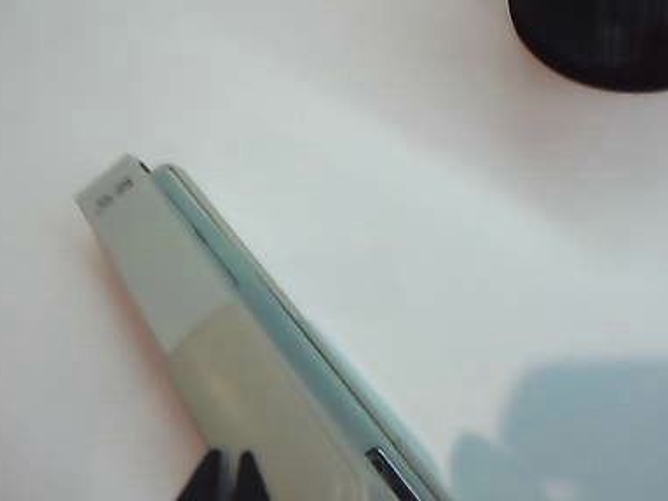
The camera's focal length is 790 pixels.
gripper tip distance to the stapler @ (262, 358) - 0.10m
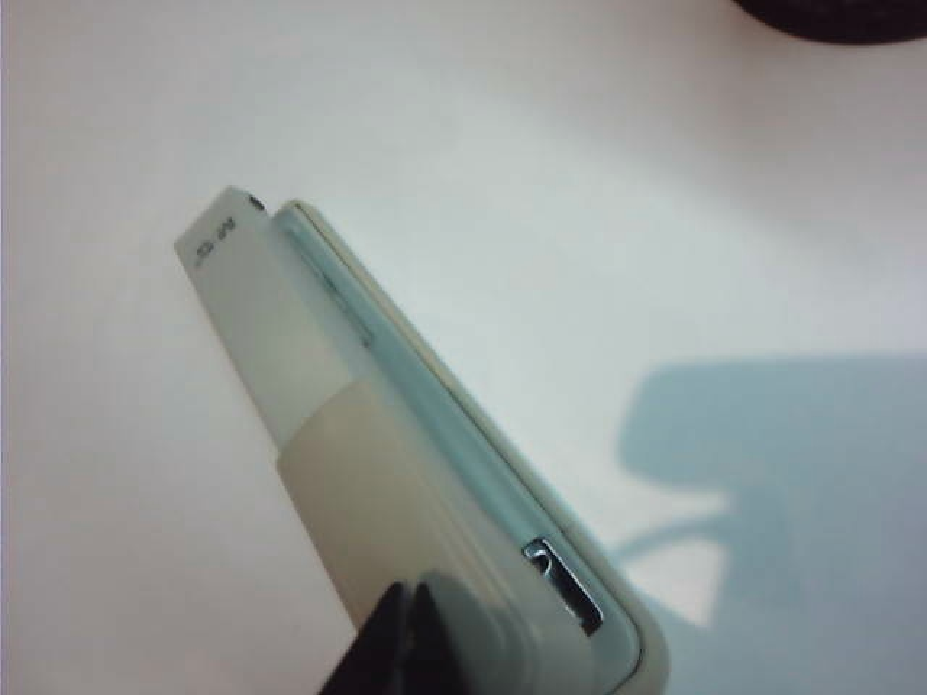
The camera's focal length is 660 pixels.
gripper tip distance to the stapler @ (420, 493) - 0.02m
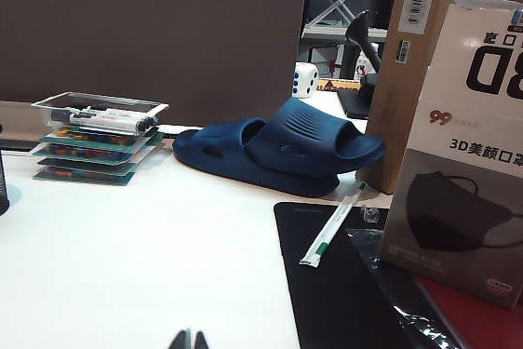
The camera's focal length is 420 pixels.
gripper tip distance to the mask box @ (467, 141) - 0.34m
